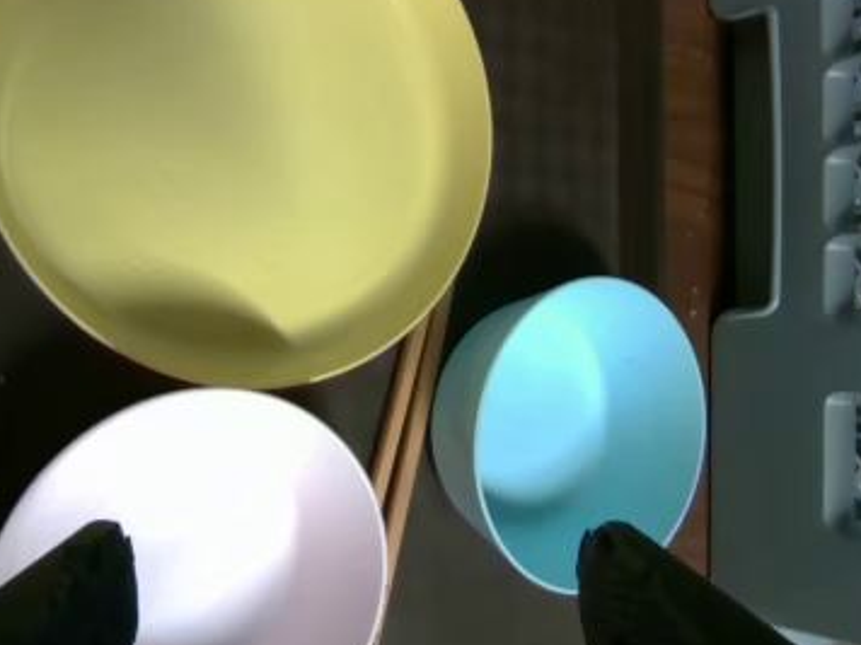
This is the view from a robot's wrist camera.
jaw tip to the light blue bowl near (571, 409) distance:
278 mm.
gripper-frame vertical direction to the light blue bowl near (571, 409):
Down.
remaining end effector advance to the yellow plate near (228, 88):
207 mm.
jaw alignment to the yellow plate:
Left: 44 mm and up: 14 mm.
